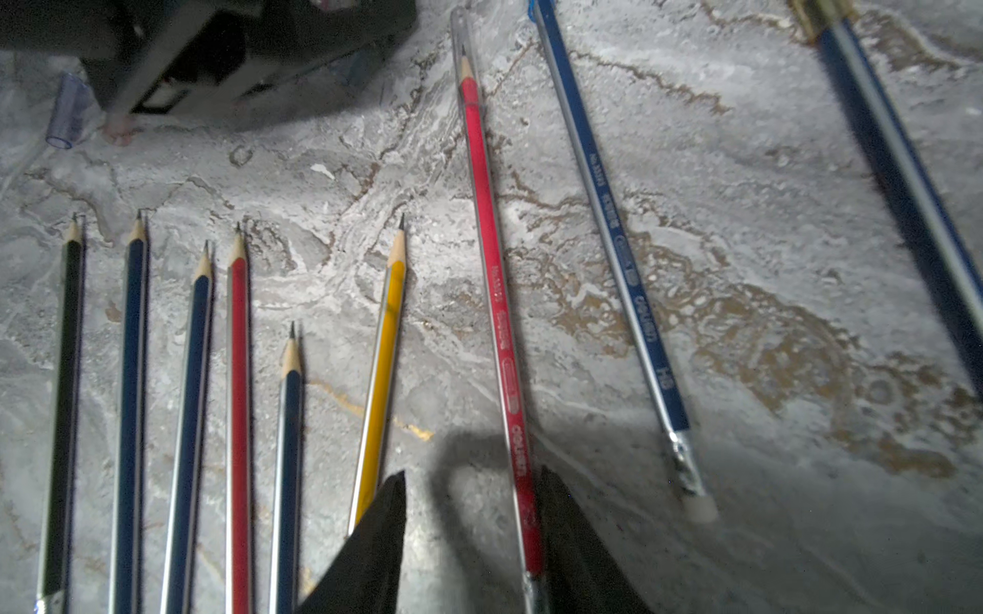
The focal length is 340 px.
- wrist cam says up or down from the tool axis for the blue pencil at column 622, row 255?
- up
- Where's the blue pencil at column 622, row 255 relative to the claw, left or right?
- right
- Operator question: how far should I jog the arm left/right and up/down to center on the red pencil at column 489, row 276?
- right 0.4 cm, then up 4.3 cm
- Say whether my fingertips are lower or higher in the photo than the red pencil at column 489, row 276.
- lower
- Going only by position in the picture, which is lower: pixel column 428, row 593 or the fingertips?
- pixel column 428, row 593
